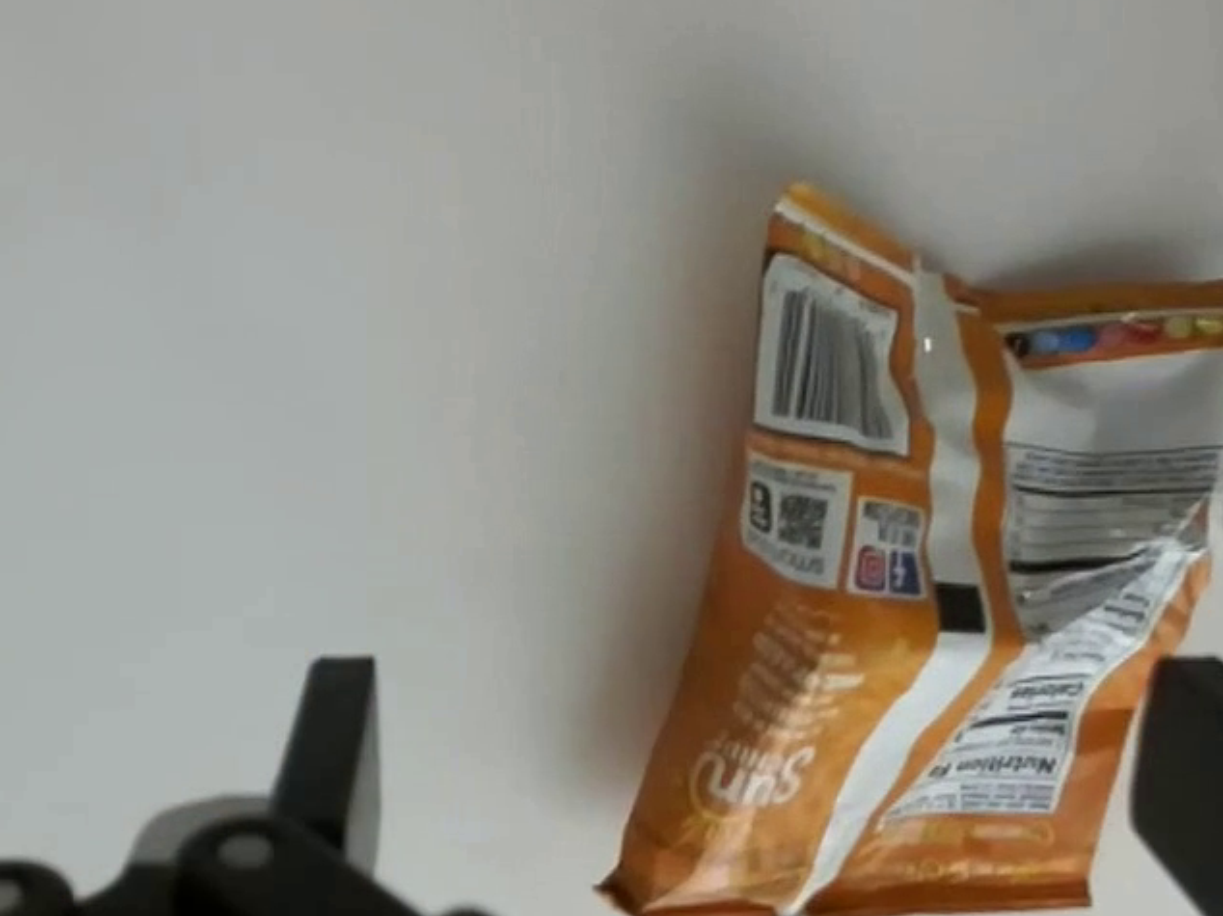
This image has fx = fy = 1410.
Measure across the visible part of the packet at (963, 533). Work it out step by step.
Actual size ≈ 13.8 cm
Opposite edges: (868, 915), (1024, 292)
Apparent size = √((1024 - 868)² + (915 - 292)²) = 642 px
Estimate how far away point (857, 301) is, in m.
0.26
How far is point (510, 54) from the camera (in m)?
0.27
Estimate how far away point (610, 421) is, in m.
0.29
